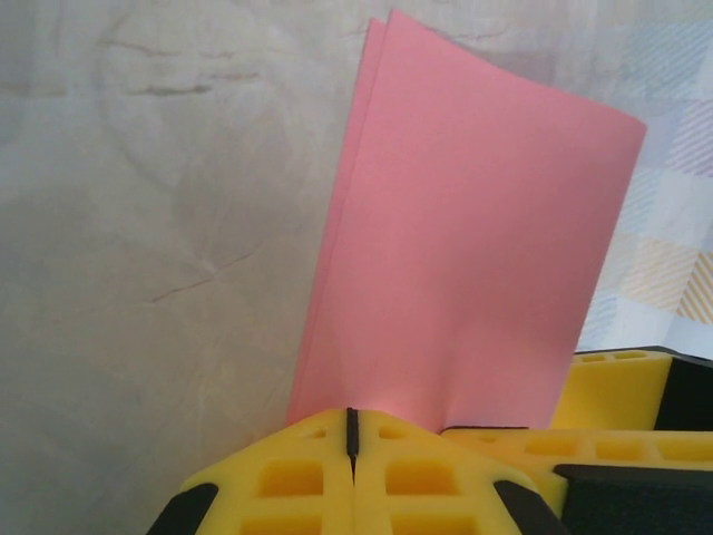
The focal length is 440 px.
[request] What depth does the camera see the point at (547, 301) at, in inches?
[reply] 4.9
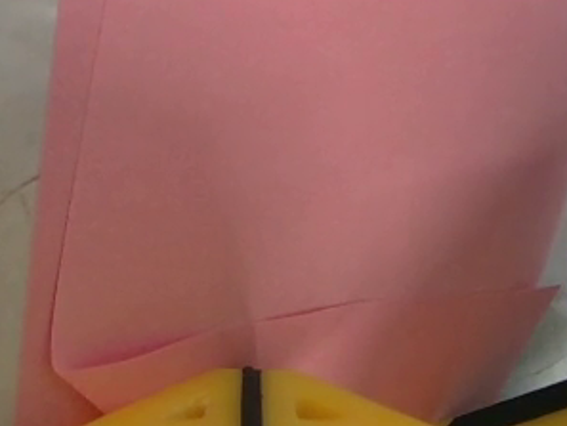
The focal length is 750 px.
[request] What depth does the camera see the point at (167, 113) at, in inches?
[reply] 2.8
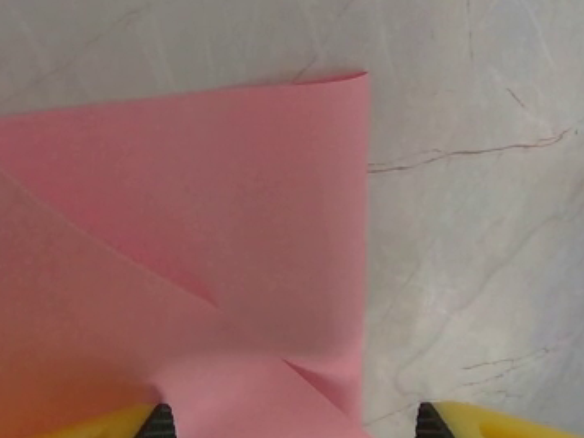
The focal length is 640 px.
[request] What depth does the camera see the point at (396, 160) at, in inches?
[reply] 4.1
